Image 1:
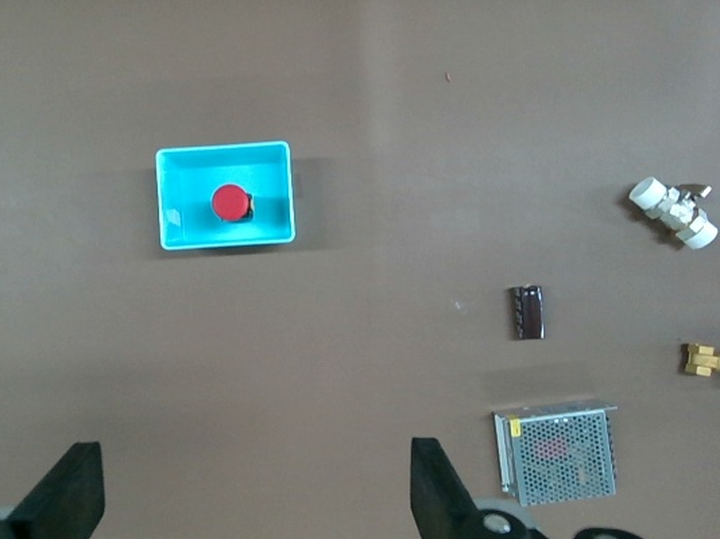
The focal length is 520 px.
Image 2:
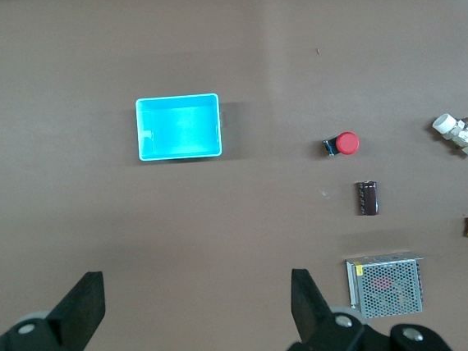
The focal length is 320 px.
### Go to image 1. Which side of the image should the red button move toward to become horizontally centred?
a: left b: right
b

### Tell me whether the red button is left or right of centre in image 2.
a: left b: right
b

